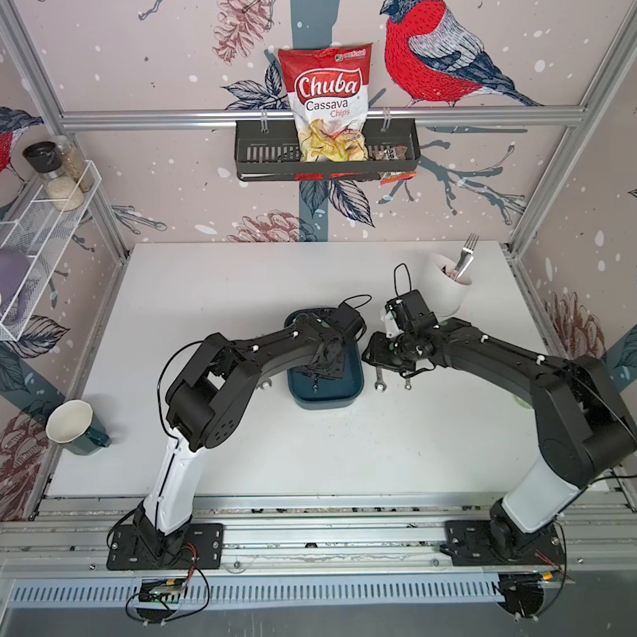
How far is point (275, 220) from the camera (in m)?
1.218
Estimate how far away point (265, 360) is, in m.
0.578
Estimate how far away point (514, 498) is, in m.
0.635
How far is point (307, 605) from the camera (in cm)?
70.0
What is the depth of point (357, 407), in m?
0.915
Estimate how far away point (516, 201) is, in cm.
119.2
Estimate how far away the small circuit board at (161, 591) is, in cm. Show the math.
Physical size ≈ 8.0 cm
Endpoints: (138, 591), (184, 591)
Apparent size = 184 - 138 = 46 px
Focal length ≈ 410 px
Depth = focal length × physical size / apparent size = 410 × 8.0 / 46 = 71.3 cm
